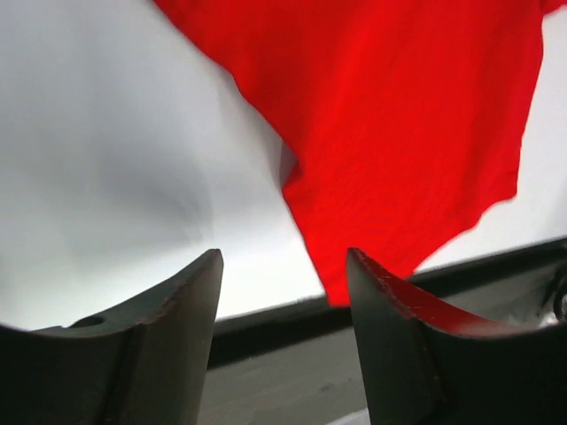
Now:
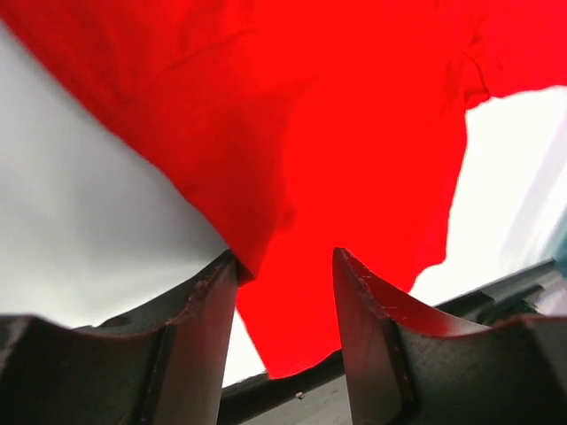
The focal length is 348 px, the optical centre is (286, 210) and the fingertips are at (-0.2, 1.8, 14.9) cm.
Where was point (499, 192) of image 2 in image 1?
out of view
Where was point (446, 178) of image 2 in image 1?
[516, 97]
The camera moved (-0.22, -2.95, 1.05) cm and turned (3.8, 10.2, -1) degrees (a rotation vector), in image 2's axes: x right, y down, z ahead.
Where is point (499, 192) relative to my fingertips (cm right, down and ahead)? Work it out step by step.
Match in image 1: out of view, so can't triangulate
Estimated depth ~ 29.2 cm
Right of the camera ~ 18.1 cm
Down from the camera ~ -1.5 cm
From the fingertips = (right, down, depth) - fingertips = (18.1, -1.5, 29.2) - (-0.2, 1.8, 14.9) = (18.3, -3.3, 14.3) cm
Between the fingers? no
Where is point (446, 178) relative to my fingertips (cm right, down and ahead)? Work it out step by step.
Match in image 1: (516, 97)
Lens distortion: small
Corrected for the turn = (516, 97) rotated by (-3.8, -10.2, 1) degrees = (434, 134)
Parallax in y = 134 - 178 = -44 px
Pixels from centre = 134 - 210 = -76 px
Depth = (focal length * move down - pixels from centre * move ahead) / parallax = (348 * (-2.95) - (-76) * 1.05) / (-44) = (-1026.6 - (-79.8)) / (-44) = -946.8 / (-44) = 21.5 cm
Right of the camera = (x - centre x) * depth / focal length = (446 - 286) * 21.5 / 348 = 9.9 cm
Down from the camera = (y - centre y) * depth / focal length = (178 - 210) * 21.5 / 348 = -2.0 cm
From the fingertips = (right, down, depth) - fingertips = (9.9, -2.0, 21.5) - (-0.2, 1.8, 14.9) = (10.1, -3.8, 6.6) cm
Between the fingers? no
